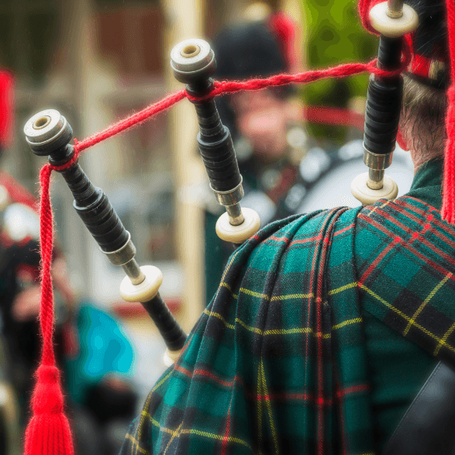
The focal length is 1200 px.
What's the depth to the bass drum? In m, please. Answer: 3.1 meters
